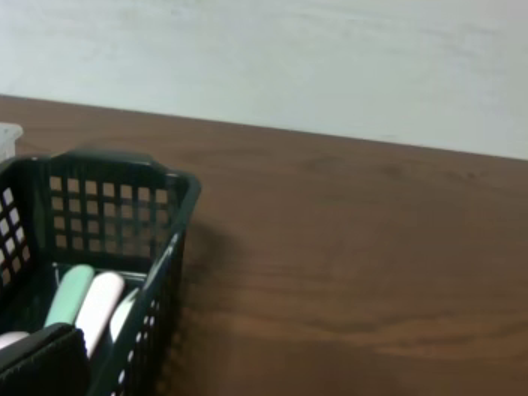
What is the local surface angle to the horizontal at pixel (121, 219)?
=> 81 deg
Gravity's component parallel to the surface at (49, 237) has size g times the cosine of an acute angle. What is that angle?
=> 6 deg
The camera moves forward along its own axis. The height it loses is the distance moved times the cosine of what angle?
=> 59 deg
